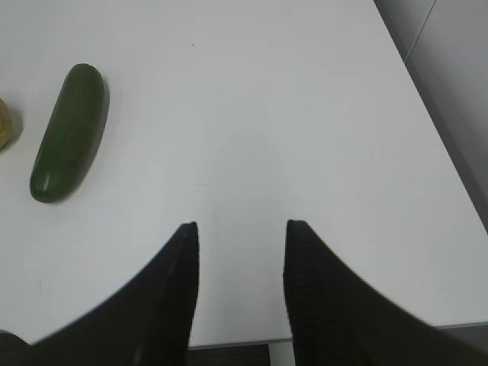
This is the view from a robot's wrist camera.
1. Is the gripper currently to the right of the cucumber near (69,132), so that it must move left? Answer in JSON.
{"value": true}
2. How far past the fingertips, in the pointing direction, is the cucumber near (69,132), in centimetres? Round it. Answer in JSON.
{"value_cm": 26}
